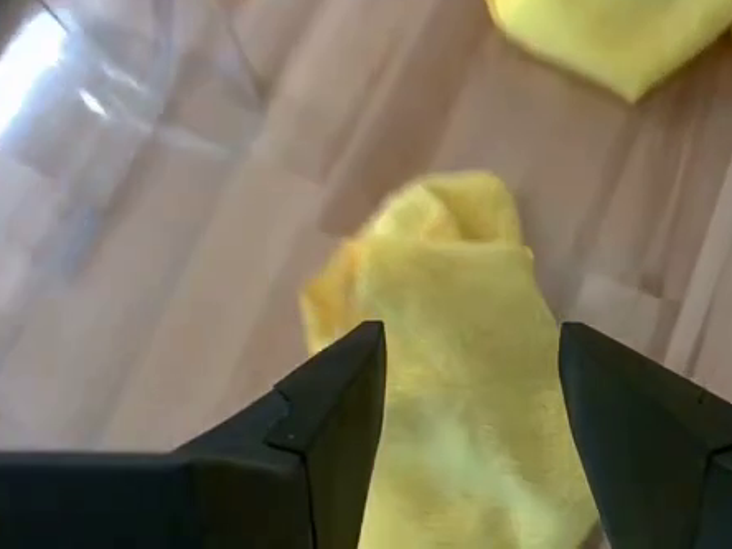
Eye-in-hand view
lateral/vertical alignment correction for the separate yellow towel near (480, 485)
8 mm to the right, 87 mm down.
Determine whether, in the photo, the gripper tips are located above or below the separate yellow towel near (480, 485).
Above.
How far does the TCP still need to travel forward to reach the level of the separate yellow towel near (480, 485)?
55 mm.
